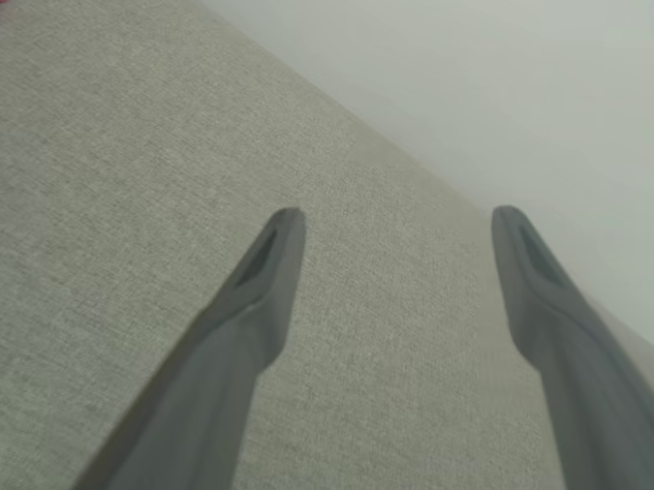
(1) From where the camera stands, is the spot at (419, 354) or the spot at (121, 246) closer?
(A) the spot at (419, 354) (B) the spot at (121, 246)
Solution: (B) the spot at (121, 246)
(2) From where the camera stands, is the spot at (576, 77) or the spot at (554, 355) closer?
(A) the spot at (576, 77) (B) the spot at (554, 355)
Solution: (B) the spot at (554, 355)
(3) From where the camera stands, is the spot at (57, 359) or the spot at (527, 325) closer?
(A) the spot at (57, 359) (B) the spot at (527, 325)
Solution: (B) the spot at (527, 325)
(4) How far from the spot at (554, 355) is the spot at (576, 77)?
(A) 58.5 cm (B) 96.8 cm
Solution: (A) 58.5 cm
